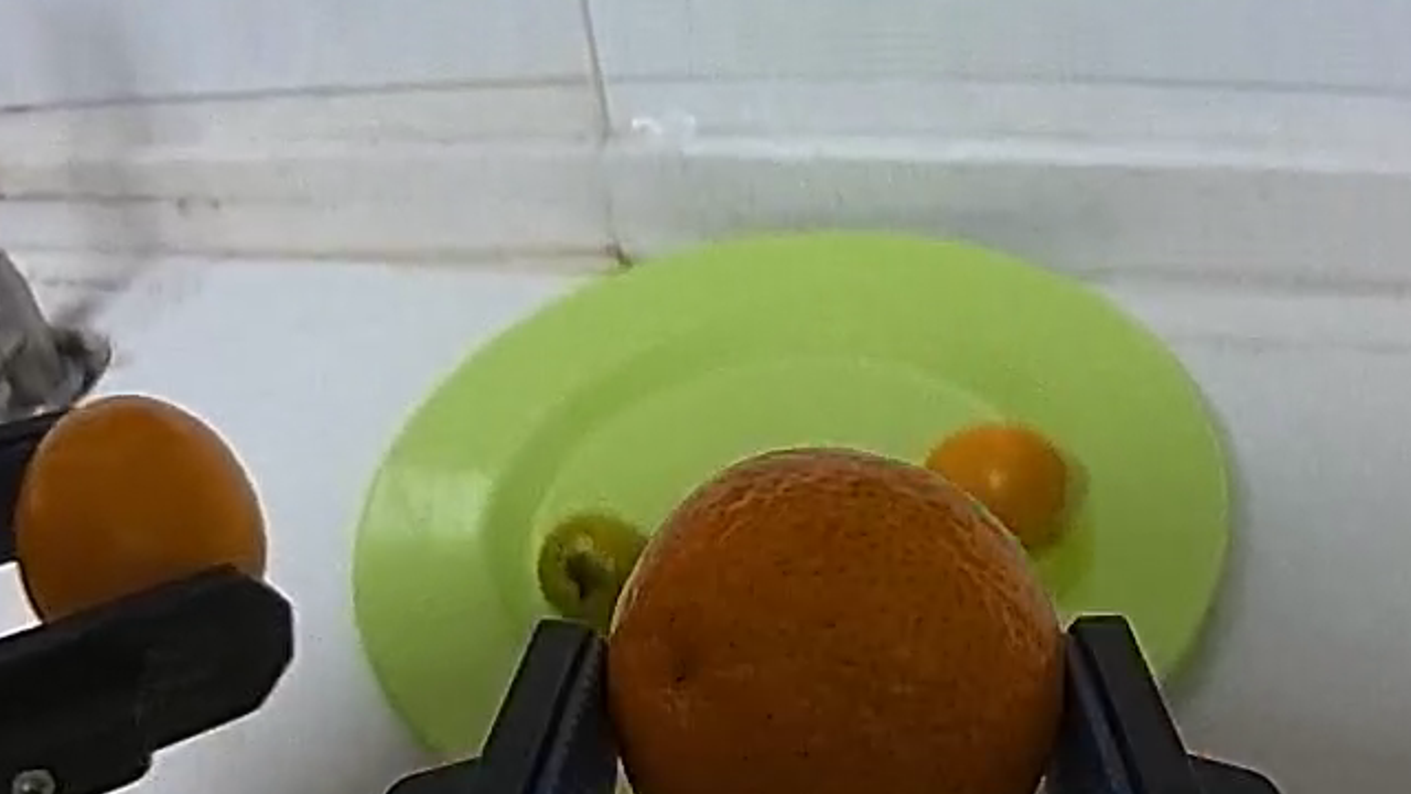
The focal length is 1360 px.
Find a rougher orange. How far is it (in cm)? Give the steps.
Pixel: (832, 704)
Edges: (609, 679), (1061, 679)
Size in the image = 1061 - 609 = 452 px
True size ≈ 3.6 cm
Distance from the camera = focal length × true size / size in the image = 1360 × 3.6 / 452 = 10.8 cm
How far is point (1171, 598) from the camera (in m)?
0.292
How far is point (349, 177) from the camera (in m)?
0.463
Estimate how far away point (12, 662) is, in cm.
11.1
